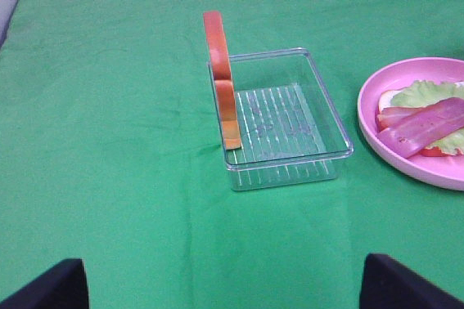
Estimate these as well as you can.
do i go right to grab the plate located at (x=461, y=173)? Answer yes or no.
Yes
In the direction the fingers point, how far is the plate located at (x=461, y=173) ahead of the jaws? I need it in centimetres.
Approximately 30.8 cm
